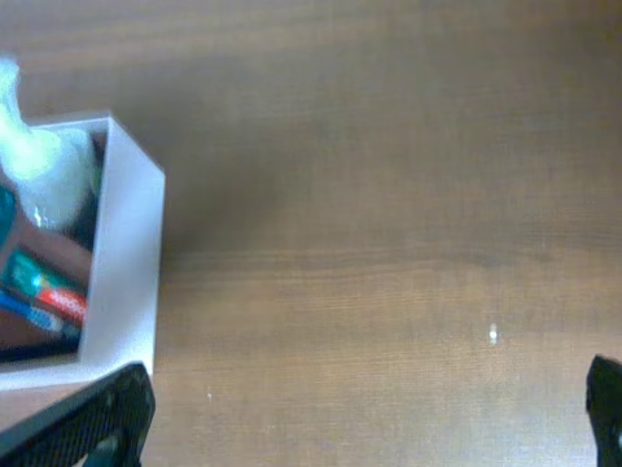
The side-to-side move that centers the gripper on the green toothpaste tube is twenty-nine centimetres left.
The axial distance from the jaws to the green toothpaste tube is twenty-four centimetres.
